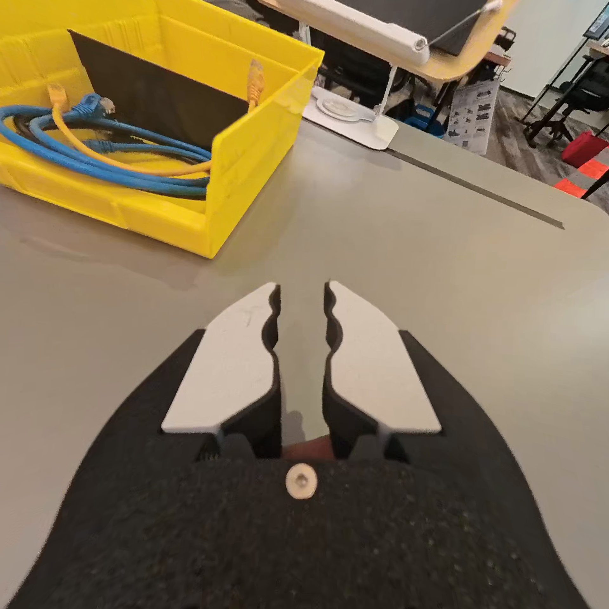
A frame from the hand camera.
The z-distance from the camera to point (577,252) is 386 mm.
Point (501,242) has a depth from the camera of 353 mm.
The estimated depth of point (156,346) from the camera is 171 mm.
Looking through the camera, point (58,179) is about 164 mm away.
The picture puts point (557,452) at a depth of 194 mm.
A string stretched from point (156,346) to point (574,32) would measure 7207 mm.
